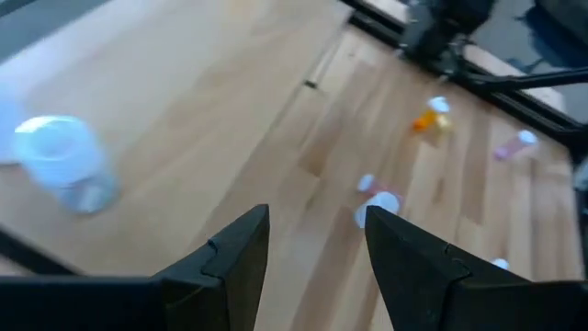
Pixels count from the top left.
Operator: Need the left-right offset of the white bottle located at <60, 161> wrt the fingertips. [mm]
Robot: From here, 125 mm left.
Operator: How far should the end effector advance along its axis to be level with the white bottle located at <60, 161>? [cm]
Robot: 3.9 cm or so.
